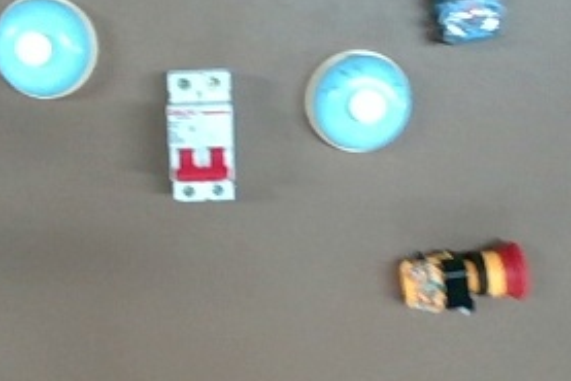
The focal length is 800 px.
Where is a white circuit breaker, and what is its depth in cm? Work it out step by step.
Position in the image: (200, 114)
Endpoints: (200, 71), (200, 200)
Size in pixels = 200 − 71 = 129 px
Real size ≈ 7.7 cm
Distance = focal length × real size / size in pixels = 800 × 7.7 / 129 = 47.8 cm
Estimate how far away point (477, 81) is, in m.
0.510
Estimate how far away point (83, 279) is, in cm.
54.2
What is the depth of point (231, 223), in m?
0.533
